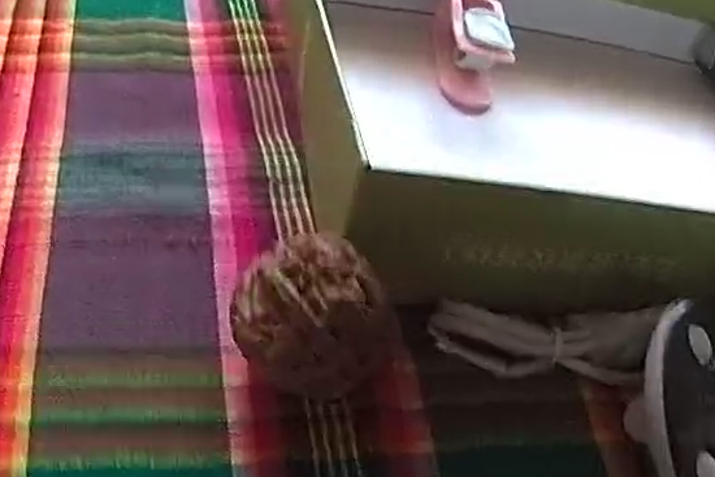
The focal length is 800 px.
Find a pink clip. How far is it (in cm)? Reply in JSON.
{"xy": [475, 43], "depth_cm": 21.3}
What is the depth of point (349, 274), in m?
0.139
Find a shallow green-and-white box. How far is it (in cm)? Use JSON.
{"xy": [667, 221], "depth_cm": 15.5}
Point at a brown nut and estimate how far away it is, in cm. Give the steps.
Location: (311, 315)
Opposite edges: (257, 257), (370, 376)
Size in pixels = sqrt((370 - 257)^2 + (376 - 257)^2) = 164 px
Physical size: about 2.9 cm
Depth = focal length * physical size / size in pixels = 800 * 2.9 / 164 = 14.1 cm
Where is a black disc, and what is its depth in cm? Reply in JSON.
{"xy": [703, 408], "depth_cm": 13.7}
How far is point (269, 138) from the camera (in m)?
0.207
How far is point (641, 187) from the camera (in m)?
0.215
